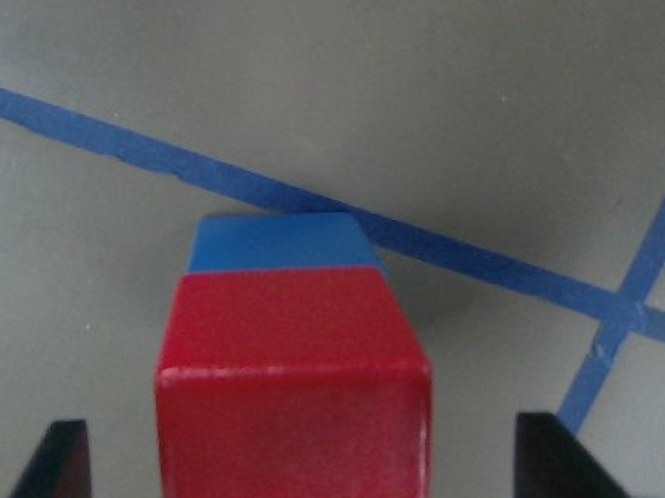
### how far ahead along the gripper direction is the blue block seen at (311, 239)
4 cm

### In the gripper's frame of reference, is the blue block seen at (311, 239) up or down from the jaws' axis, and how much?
up 4 cm

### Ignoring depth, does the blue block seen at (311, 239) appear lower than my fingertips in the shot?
no

